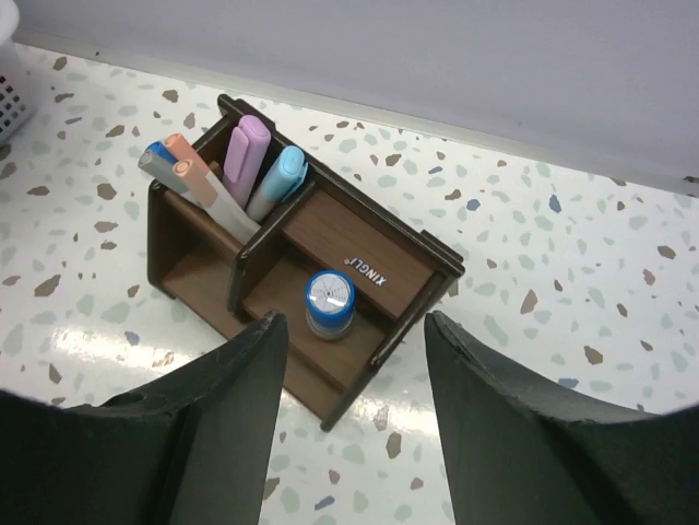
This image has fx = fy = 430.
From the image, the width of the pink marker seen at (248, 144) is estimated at 2.4 centimetres.
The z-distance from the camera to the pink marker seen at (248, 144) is 26.5 centimetres.
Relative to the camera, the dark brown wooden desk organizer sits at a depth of 27.7 centimetres.
